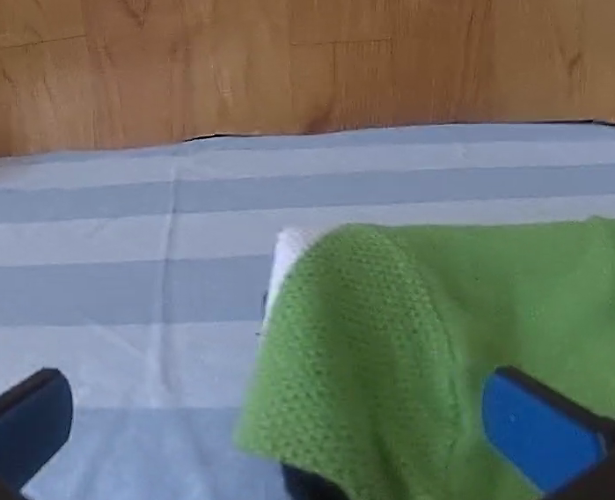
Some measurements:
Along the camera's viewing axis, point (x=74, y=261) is 36.3 cm out.
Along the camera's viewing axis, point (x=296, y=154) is 50.7 cm out.
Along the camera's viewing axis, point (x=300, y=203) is 42.1 cm out.
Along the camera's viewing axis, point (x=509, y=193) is 43.0 cm out.
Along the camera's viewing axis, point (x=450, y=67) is 54.4 cm out.
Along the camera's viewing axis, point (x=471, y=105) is 55.8 cm out.
